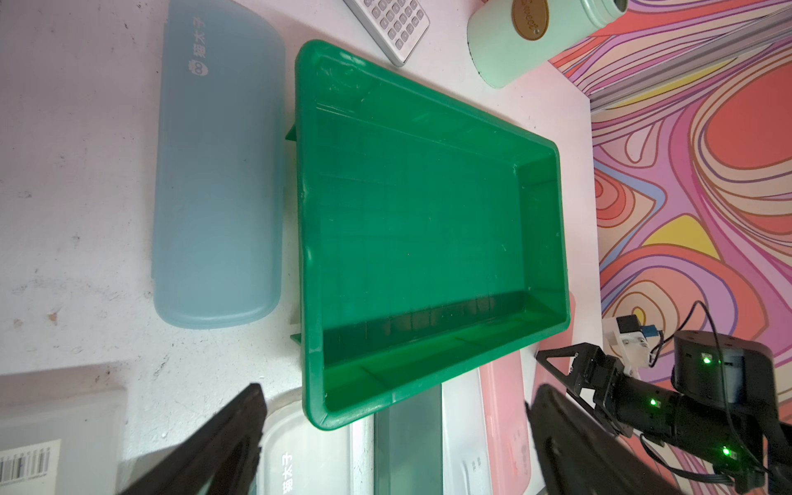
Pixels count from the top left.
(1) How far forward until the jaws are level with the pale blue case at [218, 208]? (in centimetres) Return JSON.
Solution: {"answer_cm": 11.5}
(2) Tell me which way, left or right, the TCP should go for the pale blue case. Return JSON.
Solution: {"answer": "left"}
